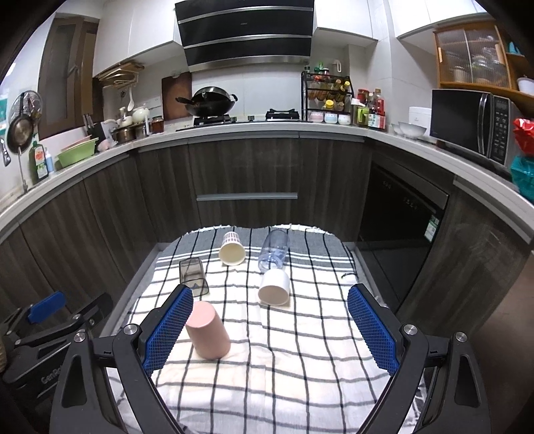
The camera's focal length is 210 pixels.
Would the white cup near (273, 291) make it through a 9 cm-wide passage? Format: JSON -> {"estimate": true}
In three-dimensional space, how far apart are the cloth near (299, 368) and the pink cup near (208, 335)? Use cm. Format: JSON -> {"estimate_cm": 17.4}
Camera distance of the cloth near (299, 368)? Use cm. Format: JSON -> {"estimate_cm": 31.0}
